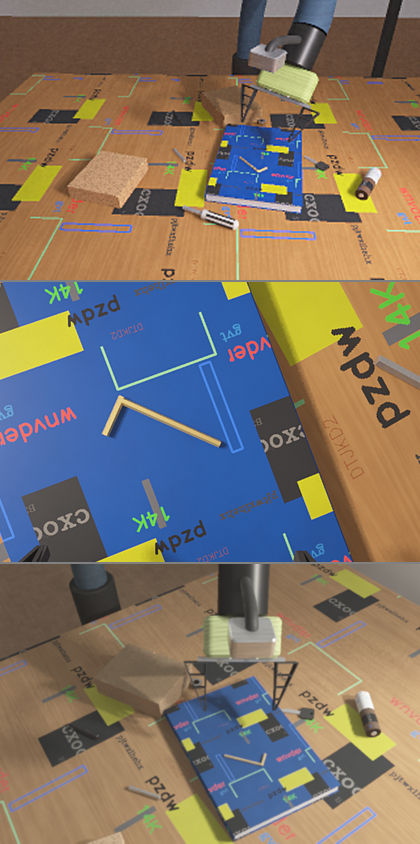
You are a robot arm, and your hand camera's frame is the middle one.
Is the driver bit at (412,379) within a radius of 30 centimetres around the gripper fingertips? yes
